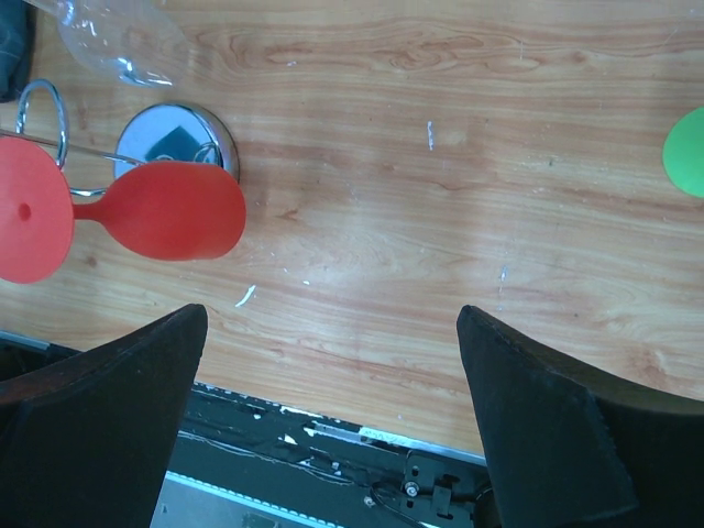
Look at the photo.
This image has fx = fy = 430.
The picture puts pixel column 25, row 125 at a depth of 51.6 cm.
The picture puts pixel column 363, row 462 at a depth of 44.4 cm.
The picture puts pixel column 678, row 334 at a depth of 35.8 cm.
